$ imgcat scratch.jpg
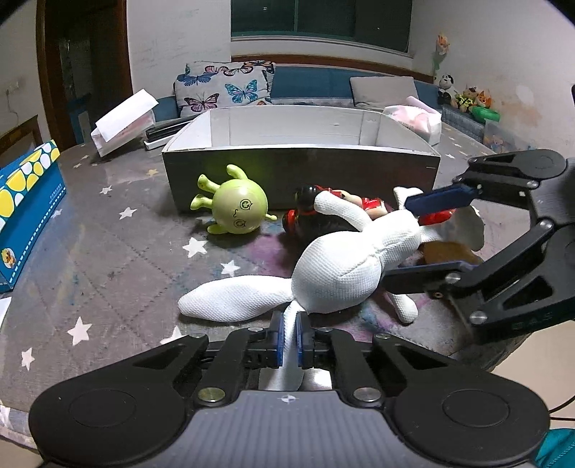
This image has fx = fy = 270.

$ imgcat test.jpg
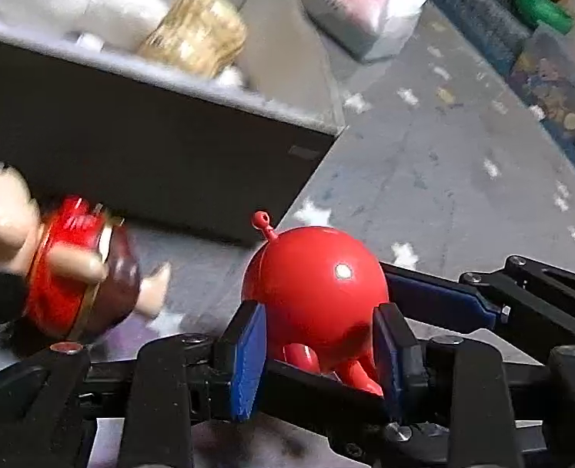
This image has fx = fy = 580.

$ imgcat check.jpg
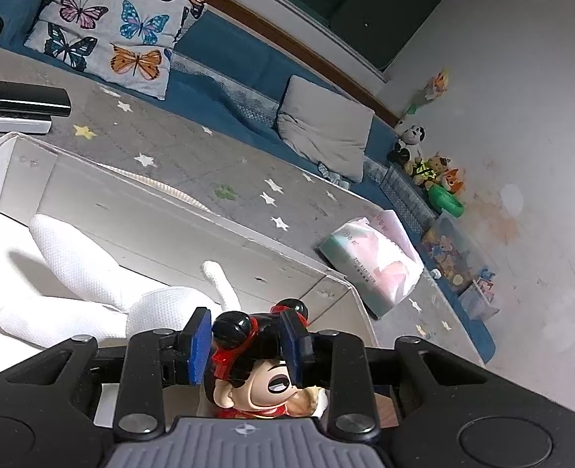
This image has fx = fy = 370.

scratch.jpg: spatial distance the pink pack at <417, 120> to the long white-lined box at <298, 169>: 387 mm
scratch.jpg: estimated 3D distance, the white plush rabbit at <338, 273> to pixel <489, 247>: 230 mm
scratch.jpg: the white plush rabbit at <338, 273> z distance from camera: 151 mm
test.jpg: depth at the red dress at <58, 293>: 163 mm
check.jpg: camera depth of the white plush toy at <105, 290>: 186 mm
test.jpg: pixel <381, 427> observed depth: 146 mm
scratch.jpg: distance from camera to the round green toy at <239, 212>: 216 mm
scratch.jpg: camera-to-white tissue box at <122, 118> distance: 383 mm
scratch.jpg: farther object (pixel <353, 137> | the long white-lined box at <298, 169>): Pixel <353, 137>
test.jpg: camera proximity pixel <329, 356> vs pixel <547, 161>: Pixel <329, 356>
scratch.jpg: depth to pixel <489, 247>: 250 mm
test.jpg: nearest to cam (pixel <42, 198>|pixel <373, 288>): Pixel <373, 288>
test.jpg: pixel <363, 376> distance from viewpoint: 180 mm
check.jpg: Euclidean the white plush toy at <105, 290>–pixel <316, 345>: 131 mm
